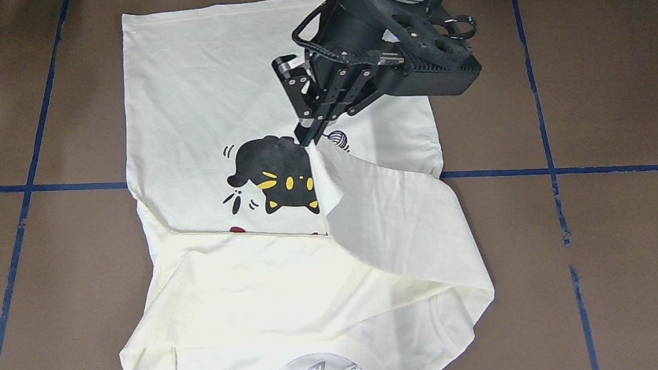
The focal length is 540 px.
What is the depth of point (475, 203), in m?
0.833
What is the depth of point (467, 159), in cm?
86.2
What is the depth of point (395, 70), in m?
0.363
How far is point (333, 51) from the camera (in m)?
0.443
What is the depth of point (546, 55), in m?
0.953
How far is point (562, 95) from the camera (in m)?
0.920
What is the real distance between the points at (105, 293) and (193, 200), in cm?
17.0
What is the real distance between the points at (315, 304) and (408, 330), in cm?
13.3
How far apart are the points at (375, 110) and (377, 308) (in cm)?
30.1
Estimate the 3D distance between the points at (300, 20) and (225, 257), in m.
0.421
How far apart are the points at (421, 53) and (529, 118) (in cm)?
59.1
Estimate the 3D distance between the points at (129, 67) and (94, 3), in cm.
15.3
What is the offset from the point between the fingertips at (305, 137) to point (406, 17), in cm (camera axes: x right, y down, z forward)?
8.1, -9.5, -13.8
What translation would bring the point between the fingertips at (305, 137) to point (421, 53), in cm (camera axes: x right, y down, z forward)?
8.7, -6.6, -16.9
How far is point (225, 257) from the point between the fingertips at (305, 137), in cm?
31.8
